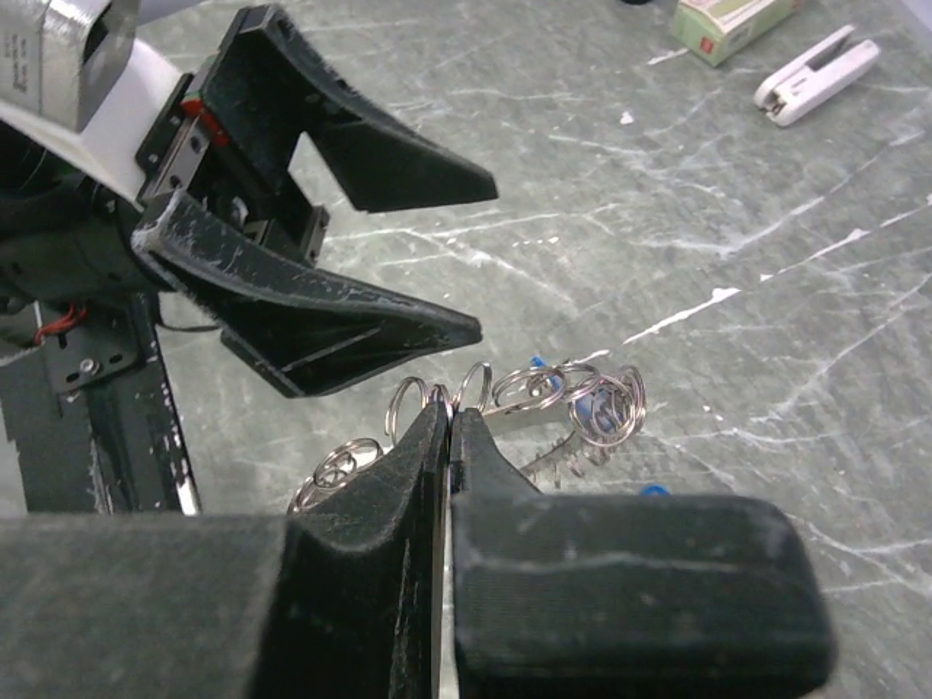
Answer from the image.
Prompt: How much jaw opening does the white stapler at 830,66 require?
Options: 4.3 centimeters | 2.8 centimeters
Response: 4.3 centimeters

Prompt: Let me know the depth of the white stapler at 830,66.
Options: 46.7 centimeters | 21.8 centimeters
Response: 46.7 centimeters

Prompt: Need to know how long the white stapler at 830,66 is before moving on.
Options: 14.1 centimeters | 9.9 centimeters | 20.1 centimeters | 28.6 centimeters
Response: 9.9 centimeters

